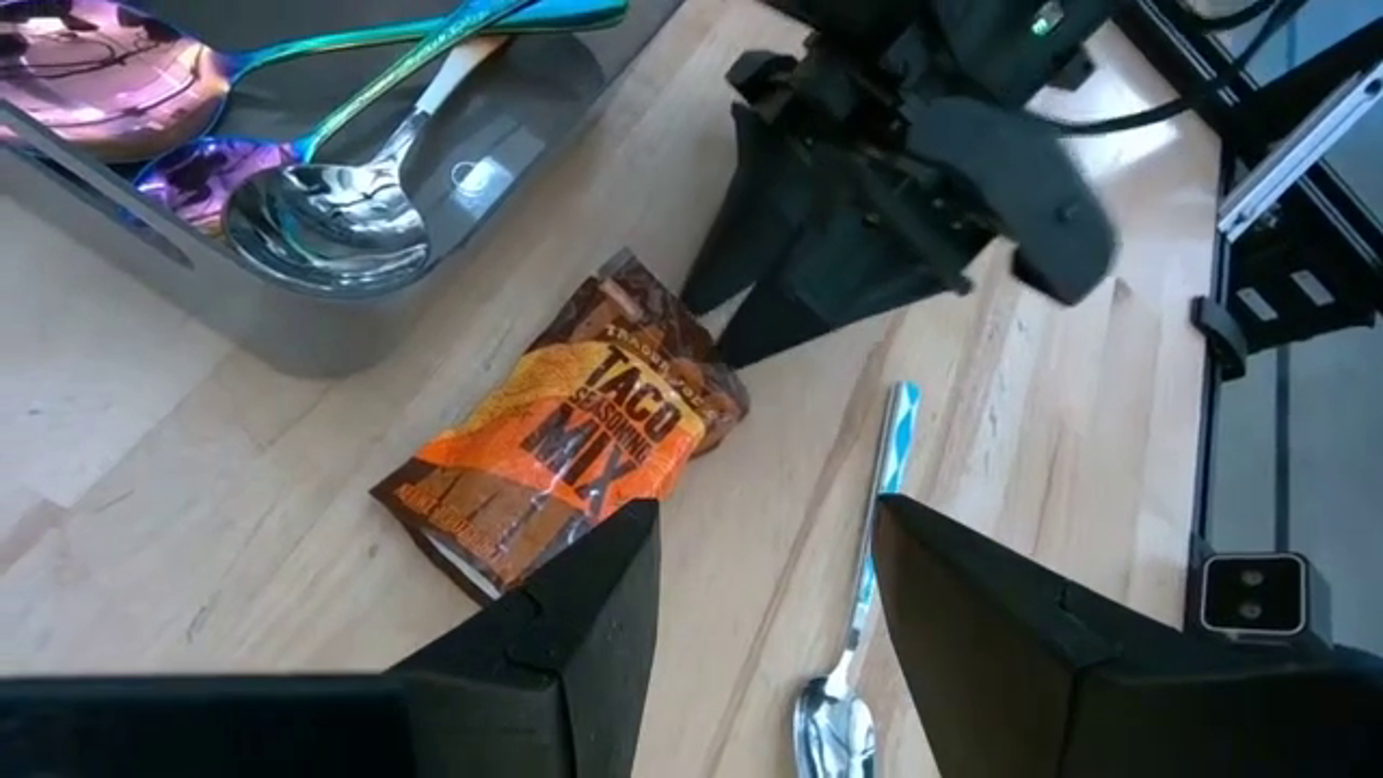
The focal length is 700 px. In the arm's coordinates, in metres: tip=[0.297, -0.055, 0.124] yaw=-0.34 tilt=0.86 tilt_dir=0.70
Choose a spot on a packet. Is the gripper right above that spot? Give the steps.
Packet: at (621, 398)
Spot straight below the gripper: (516, 588)
Offset right in the picture ≈ 0.022 m
Offset up in the picture ≈ 0.059 m
Picture right, in the arm's axes = (cos(yaw), sin(yaw)) = (cos(-0.34), sin(-0.34)) = (0.943, -0.333)
Picture up, in the arm's axes = (-sin(yaw), cos(yaw)) = (0.333, 0.943)
Move = offset right × picture right + offset up × picture up = 0.022 × (0.943, -0.333) + 0.059 × (0.333, 0.943) = (0.040, 0.048) m
Goal = tip + move = (0.297, -0.055) + (0.040, 0.048) = (0.337, -0.007) m
Length of the move = √(0.040² + 0.048²) = 0.062 m
Lined up (within 0.02 m)? 0.062 ≥ 0.02, so no
